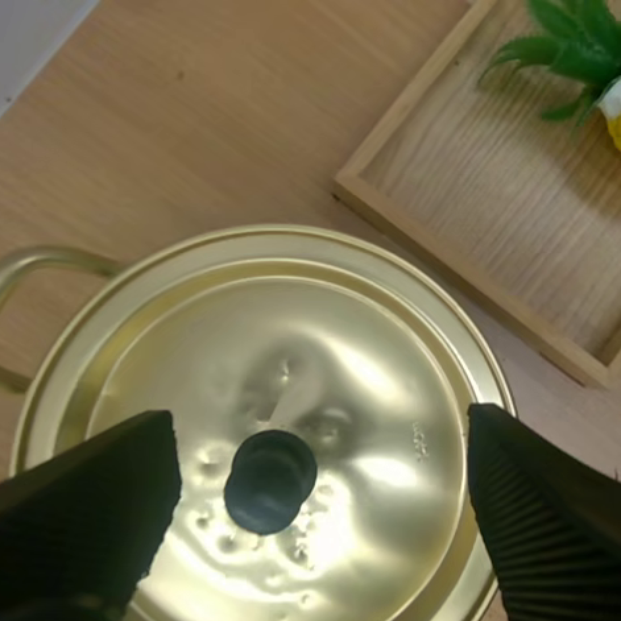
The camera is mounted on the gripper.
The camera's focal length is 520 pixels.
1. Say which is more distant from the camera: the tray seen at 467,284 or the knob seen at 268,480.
The tray
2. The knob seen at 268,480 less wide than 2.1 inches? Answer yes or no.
Yes
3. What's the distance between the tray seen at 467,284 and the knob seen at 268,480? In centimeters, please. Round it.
Roughly 13 centimeters
